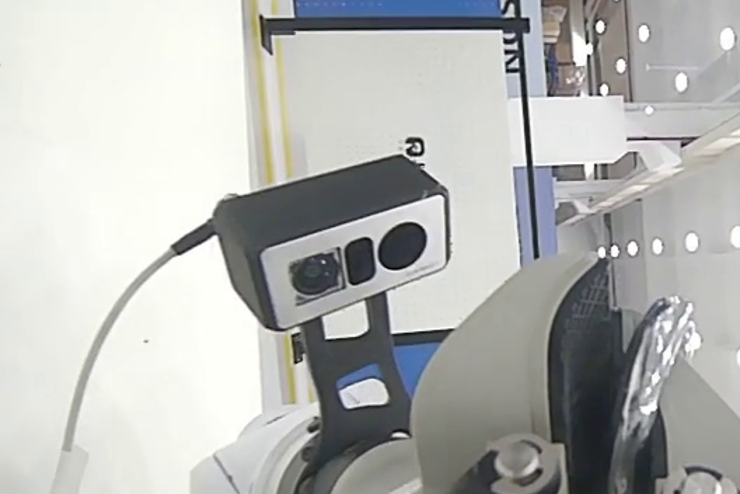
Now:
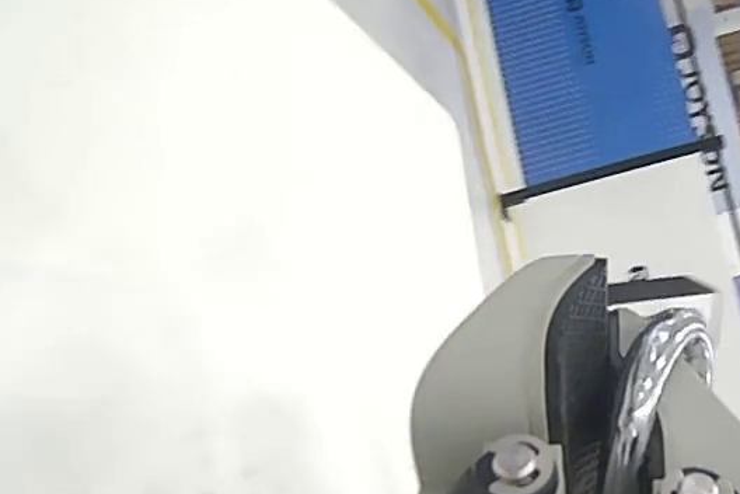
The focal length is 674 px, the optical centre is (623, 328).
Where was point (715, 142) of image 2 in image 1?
[519, 23]
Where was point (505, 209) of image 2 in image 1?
[267, 37]
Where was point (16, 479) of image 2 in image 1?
out of view
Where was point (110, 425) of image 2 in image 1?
out of view
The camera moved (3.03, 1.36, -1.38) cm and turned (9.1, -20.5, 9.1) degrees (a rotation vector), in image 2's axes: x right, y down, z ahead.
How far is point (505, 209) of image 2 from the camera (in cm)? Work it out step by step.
Same point in image 1: (267, 37)
Lens distortion: too large to triangulate
Depth by eye ≈ 348.7 cm
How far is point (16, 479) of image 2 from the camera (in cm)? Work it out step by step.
Same point in image 1: out of view, so can't triangulate
Depth by eye ≈ 22.7 cm
